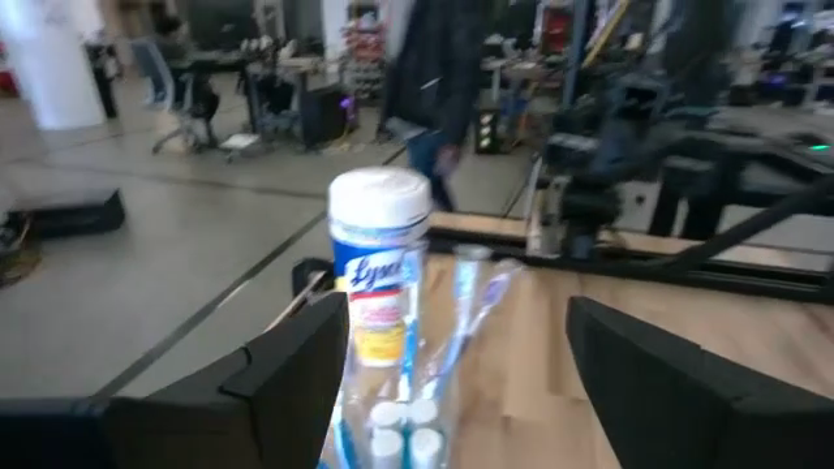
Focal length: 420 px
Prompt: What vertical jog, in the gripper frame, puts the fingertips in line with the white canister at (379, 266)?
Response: Shift 11.7 cm down.

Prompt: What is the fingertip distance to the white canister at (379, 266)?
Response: My estimate: 32.3 cm.

